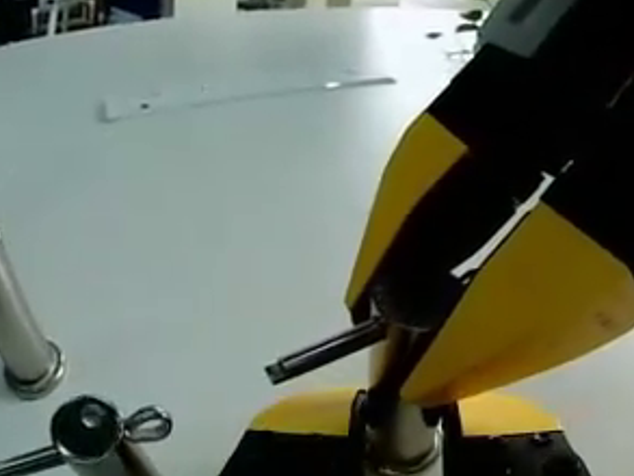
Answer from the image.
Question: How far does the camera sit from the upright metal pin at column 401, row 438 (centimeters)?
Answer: 11.3 centimetres

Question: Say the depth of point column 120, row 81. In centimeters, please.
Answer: 44.2 centimetres

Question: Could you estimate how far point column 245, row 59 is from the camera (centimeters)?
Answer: 51.4 centimetres

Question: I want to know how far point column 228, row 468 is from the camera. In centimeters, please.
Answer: 7.5 centimetres

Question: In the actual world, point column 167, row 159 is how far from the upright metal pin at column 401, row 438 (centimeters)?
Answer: 23.3 centimetres

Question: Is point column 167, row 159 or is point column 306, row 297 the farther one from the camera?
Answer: Point column 167, row 159

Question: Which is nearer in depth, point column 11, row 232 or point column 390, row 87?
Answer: Point column 11, row 232

